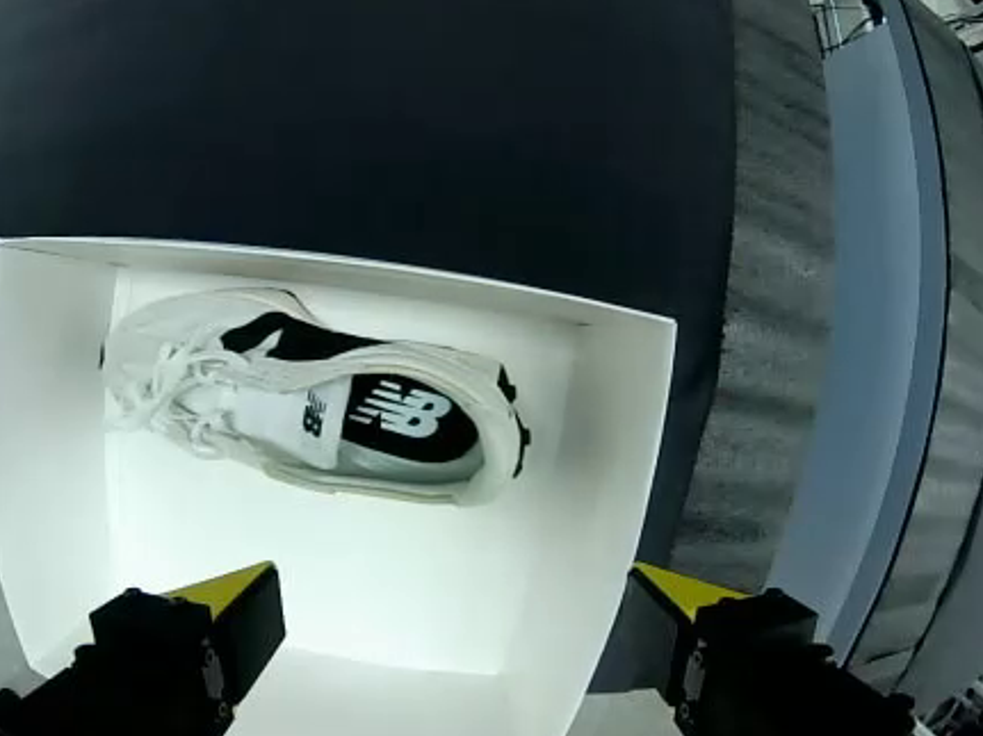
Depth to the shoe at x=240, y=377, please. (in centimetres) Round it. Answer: Around 24 centimetres.
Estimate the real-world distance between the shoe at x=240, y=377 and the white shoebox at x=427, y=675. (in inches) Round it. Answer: My estimate is 11 inches.
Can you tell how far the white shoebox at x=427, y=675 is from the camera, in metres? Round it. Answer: Somewhere near 0.35 metres.
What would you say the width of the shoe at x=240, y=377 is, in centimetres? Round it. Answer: My estimate is 9 centimetres.
